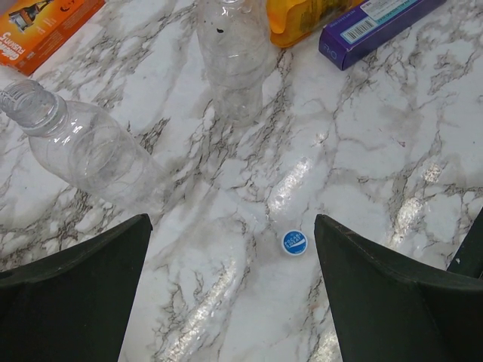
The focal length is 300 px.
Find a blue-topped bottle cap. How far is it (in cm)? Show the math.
Position in the image: (294, 241)
Endpoints: (281, 242), (307, 242)
Span in the image = 307 - 281 = 26 px
Actual span ≈ 2.8 cm
Distance from the camera = focal length · actual span / span in the image = 300 · 2.8 / 26 = 32.3 cm
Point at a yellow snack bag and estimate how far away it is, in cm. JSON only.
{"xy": [294, 19], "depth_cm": 36.8}
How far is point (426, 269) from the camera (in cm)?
8.0
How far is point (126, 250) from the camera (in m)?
0.122
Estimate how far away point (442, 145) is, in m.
0.353
